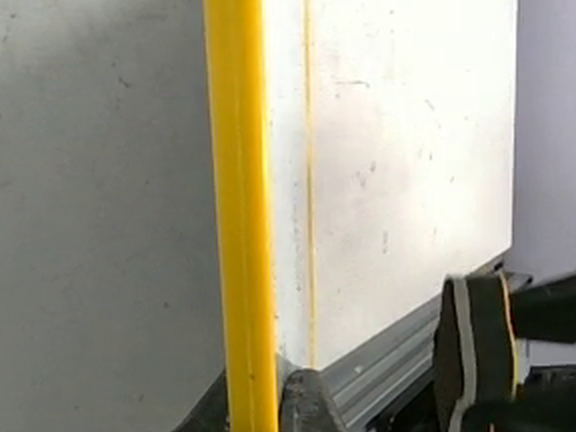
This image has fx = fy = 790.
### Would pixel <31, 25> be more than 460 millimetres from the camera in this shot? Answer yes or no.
No

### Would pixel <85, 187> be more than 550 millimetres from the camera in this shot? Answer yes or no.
No

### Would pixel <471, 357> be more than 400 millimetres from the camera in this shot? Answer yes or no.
No

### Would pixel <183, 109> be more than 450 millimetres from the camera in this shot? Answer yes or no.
No

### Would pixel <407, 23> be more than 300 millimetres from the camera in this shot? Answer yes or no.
Yes

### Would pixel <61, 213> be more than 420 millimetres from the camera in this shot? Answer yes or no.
No

